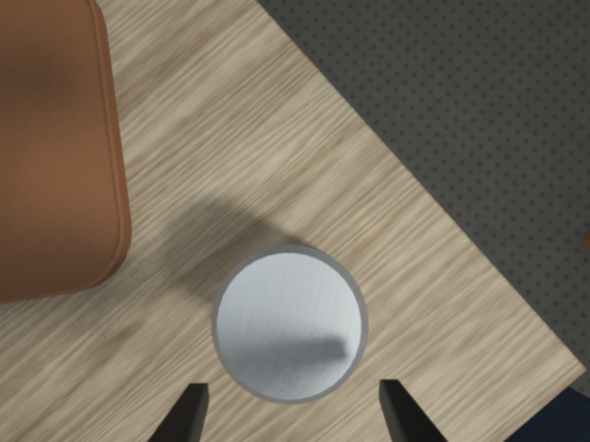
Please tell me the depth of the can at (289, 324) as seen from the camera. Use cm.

About 17.1 centimeters.

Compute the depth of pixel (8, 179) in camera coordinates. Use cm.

Looks like 29.4 centimeters.

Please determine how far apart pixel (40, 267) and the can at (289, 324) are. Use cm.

~22.7 centimeters

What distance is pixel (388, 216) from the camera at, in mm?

Roughly 281 millimeters.

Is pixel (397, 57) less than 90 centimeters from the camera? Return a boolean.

False

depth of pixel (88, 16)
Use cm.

Somewhere near 30.0 centimeters.

